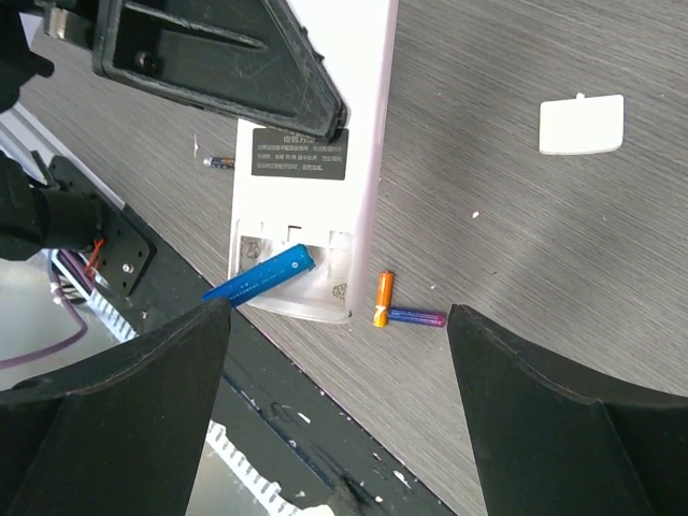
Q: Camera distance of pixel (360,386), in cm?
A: 34.2 cm
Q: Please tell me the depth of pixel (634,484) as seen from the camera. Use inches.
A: 2.3 in
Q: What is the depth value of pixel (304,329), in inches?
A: 14.3 in
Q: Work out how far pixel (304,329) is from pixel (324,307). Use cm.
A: 22.1 cm
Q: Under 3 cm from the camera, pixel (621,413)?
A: no
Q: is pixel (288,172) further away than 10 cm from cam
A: yes
